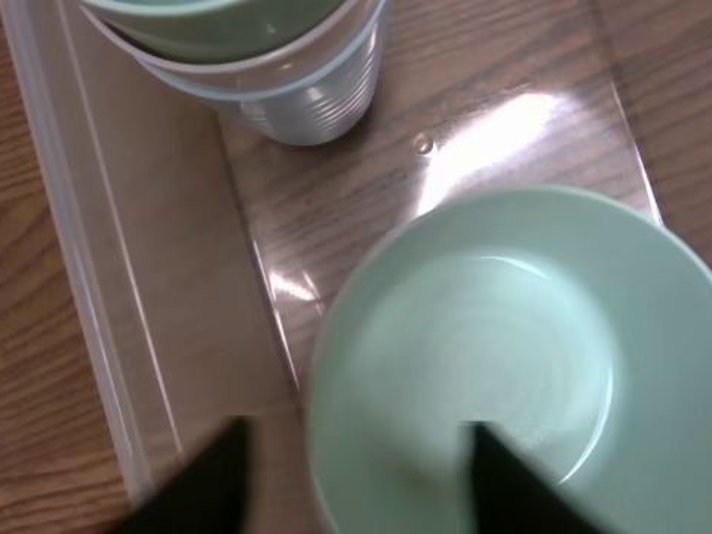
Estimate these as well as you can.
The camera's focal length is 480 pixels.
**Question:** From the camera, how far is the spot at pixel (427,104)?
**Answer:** It's about 20.0 centimeters away.

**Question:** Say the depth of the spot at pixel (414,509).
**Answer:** 16.3 centimeters.

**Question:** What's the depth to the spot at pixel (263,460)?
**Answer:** Roughly 20.5 centimeters from the viewpoint.

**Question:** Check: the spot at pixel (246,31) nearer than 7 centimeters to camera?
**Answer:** No

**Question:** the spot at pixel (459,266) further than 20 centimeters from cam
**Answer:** No

